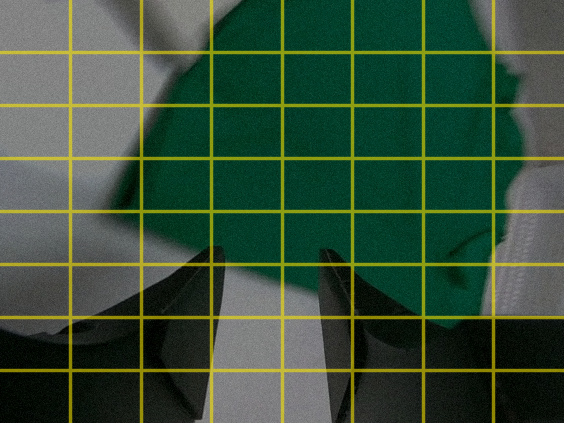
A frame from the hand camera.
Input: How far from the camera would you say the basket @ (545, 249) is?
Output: 0.651 meters.
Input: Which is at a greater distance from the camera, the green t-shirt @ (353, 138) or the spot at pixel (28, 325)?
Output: The green t-shirt @ (353, 138).
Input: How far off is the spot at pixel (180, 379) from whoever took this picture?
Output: 0.073 meters.
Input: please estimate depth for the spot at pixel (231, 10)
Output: 0.198 meters.
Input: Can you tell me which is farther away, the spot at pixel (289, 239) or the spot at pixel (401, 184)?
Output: The spot at pixel (401, 184).
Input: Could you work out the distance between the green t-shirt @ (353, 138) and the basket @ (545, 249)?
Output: 0.536 meters.
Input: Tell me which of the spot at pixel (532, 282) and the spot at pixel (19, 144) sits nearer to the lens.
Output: The spot at pixel (19, 144).
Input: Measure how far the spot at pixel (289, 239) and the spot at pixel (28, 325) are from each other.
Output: 0.156 meters.
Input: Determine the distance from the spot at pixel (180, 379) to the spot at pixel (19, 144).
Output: 0.122 meters.
